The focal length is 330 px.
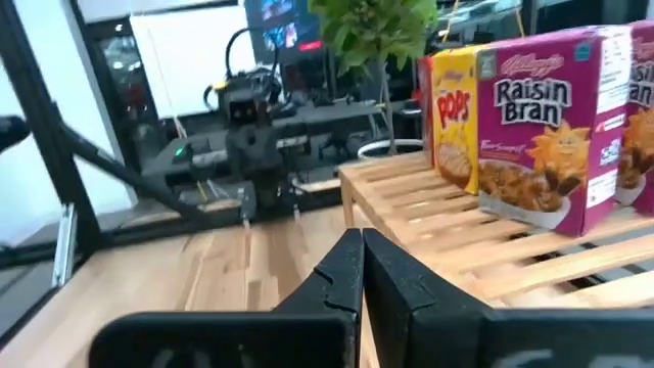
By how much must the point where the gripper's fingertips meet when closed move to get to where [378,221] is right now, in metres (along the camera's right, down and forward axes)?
(0.029, 0.013, 0.172)

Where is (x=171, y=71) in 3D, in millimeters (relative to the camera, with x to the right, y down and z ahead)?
(-1409, -990, 2876)

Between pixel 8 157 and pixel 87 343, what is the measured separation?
266.0 centimetres

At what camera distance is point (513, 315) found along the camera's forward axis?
0.035m

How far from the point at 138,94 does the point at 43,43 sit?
714mm

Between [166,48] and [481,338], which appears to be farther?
[166,48]

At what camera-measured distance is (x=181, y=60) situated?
286.4cm

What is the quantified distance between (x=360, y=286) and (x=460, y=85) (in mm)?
261

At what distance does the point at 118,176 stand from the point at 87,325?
301 millimetres

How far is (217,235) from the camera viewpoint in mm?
678

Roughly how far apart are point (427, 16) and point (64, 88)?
3107mm

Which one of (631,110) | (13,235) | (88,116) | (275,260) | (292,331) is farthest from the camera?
(88,116)

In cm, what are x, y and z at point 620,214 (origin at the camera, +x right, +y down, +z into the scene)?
(20.1, 2.1, 22.9)

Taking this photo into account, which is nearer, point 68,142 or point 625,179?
point 625,179

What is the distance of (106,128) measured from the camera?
2.890 m

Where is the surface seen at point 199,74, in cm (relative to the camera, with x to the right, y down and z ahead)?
(-117.6, -97.7, 292.2)

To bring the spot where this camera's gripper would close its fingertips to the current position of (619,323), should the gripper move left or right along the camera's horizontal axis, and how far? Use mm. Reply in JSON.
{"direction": "right", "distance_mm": 19}

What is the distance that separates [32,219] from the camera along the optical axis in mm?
2373

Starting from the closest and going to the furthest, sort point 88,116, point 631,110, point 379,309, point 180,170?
point 379,309 < point 631,110 < point 180,170 < point 88,116

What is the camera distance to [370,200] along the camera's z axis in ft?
1.031

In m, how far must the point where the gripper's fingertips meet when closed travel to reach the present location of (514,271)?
0.124

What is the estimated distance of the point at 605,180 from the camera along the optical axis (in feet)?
0.656

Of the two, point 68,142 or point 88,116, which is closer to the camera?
point 68,142

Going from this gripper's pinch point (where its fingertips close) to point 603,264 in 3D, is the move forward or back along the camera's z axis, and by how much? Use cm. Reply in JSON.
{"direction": "forward", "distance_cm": 7.3}

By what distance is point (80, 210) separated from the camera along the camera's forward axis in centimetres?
63.3

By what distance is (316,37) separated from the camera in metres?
1.124

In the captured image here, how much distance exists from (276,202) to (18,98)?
1.577ft
